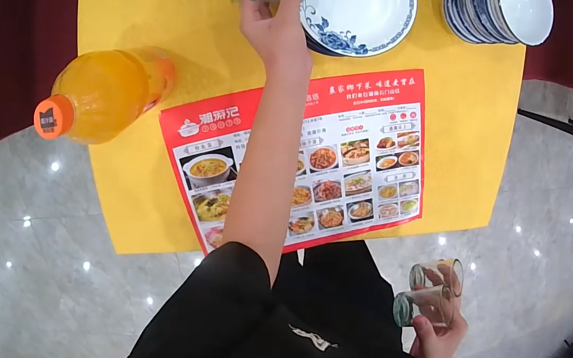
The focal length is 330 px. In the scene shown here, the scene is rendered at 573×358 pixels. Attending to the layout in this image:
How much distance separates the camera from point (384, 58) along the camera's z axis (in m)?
0.472

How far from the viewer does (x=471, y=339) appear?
6.146 ft

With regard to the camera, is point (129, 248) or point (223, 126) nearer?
point (223, 126)

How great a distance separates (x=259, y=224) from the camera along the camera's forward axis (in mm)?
379

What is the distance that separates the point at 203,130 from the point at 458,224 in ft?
1.727

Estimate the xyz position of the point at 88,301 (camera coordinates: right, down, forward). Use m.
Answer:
(-1.019, 0.574, 1.326)

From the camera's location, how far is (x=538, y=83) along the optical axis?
1180mm

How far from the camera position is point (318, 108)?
491 mm

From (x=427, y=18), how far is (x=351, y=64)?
15.2cm

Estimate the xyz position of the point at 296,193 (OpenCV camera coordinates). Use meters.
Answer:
(0.017, 0.024, 0.545)

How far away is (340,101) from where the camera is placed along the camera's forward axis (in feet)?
1.614

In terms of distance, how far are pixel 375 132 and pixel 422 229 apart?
0.233 metres

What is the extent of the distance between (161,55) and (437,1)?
425 mm

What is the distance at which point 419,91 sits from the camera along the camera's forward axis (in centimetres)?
49.3

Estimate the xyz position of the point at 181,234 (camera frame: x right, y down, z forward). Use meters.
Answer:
(-0.186, 0.094, 0.544)

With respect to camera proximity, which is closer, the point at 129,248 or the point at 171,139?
the point at 171,139

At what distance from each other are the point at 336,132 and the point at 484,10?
0.294 m

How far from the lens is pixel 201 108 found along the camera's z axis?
0.469 meters

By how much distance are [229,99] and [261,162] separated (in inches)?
5.79

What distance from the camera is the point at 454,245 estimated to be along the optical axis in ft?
4.942
